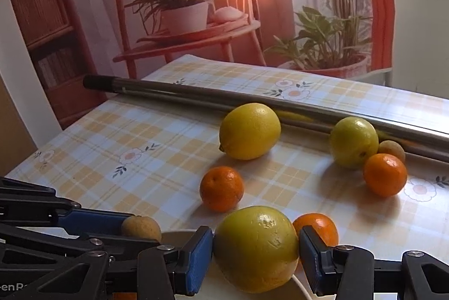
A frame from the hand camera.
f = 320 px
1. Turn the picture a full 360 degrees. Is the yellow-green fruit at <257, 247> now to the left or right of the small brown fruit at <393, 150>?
Left
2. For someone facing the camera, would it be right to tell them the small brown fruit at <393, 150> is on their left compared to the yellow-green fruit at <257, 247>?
Yes
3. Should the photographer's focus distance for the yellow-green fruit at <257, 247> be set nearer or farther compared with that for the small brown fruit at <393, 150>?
Nearer
